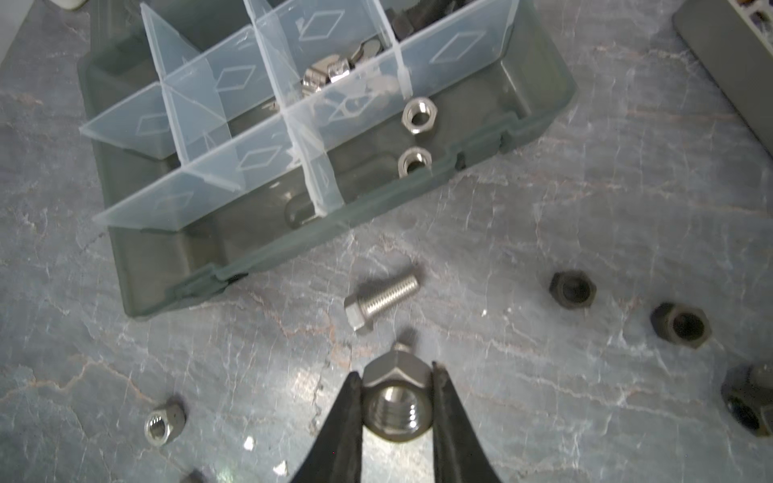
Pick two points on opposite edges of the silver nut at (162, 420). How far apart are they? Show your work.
Real size ≈ 2.4 cm
Edges: (157, 409), (171, 440)
Size in the image = √((171 − 157)² + (440 − 409)²) = 34 px
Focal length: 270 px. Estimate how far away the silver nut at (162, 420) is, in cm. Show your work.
Distance from the camera = focal length × real size ÷ size in the image = 270 × 2.4 ÷ 34 = 19.1 cm
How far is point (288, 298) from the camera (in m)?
0.209
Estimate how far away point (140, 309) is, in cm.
17.7
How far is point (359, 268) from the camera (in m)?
0.201
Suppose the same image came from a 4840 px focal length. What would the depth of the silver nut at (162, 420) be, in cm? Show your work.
Distance from the camera = focal length × real size ÷ size in the image = 4840 × 2.4 ÷ 34 = 341.6 cm
